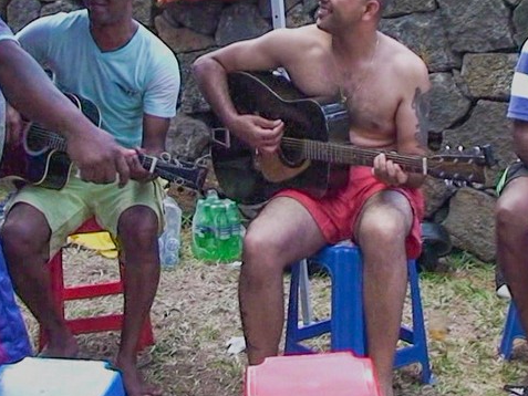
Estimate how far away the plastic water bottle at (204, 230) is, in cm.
522.5
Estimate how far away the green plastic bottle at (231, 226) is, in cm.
523.0
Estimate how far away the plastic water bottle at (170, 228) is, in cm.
516.4
